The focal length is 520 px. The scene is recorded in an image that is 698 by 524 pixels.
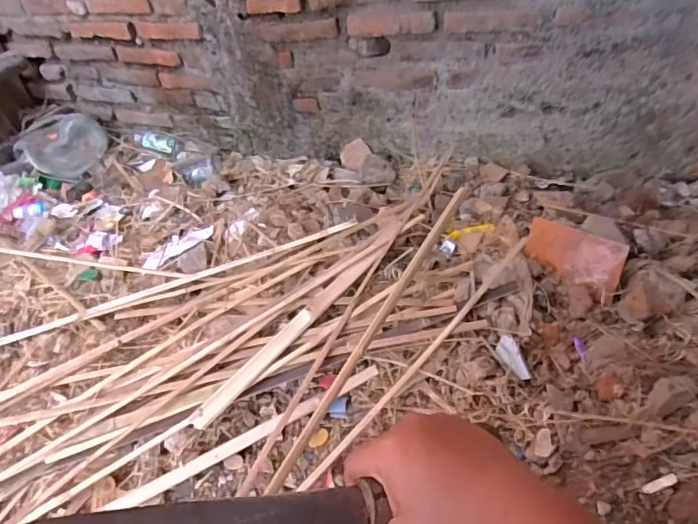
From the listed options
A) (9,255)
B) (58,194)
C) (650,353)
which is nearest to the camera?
(650,353)

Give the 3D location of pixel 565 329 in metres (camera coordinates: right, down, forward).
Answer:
(0.425, 0.133, 0.983)

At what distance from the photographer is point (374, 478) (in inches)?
13.34

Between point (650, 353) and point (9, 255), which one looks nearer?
point (650, 353)

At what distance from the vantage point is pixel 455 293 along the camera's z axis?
1.026 meters

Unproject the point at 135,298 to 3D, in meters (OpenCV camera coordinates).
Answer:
(-0.473, 0.081, 1.232)

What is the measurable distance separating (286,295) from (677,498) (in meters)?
0.781

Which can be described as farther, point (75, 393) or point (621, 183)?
point (621, 183)

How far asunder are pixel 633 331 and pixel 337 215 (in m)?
0.680

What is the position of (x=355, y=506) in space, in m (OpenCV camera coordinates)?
(0.005, 0.158, 0.339)

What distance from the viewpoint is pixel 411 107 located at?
135.8 cm

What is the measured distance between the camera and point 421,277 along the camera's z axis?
1.038 m

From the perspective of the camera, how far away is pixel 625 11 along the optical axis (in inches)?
42.00

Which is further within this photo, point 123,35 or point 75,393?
point 123,35

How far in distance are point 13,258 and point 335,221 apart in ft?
2.694

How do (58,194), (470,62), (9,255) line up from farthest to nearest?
(58,194), (9,255), (470,62)

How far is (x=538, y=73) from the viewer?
121.5cm

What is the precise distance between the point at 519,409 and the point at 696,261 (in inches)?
19.73

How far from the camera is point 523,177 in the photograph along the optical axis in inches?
52.59

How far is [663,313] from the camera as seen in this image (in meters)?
0.911

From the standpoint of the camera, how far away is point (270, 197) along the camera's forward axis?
1392 mm

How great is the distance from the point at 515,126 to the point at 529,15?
26.6 centimetres

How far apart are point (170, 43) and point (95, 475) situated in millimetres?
1072
